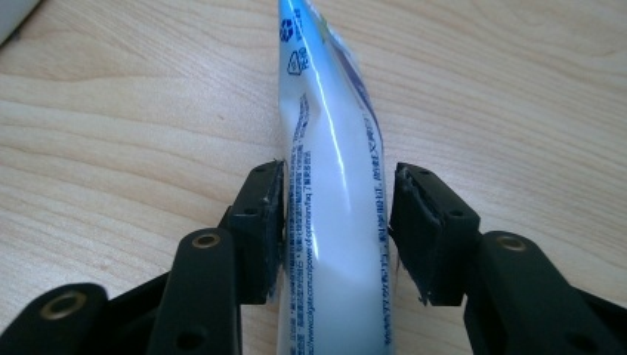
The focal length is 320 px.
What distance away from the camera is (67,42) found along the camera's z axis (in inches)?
5.28

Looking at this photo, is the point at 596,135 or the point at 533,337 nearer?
the point at 533,337

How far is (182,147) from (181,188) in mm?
17

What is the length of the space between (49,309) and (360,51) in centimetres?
13.5

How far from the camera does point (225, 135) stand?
0.423ft

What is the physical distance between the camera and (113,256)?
0.115 metres

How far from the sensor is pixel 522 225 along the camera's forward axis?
12.8cm

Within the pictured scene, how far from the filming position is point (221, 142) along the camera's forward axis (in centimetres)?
12.8

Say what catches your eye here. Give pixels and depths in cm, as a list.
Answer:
- tube (333,184): 8.0 cm
- table (111,133): 12.6 cm

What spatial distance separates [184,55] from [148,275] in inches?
3.54

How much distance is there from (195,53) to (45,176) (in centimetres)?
7.5

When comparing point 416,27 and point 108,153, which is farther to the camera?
point 416,27

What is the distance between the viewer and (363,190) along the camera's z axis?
0.267 ft

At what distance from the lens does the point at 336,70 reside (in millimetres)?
78

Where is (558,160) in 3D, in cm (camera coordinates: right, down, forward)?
(10.5, -0.7, 13.6)

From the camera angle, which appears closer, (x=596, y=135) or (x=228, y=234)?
(x=228, y=234)

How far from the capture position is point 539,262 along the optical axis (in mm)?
62

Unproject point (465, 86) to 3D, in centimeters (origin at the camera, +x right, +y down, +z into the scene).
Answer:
(6.7, -4.0, 14.2)
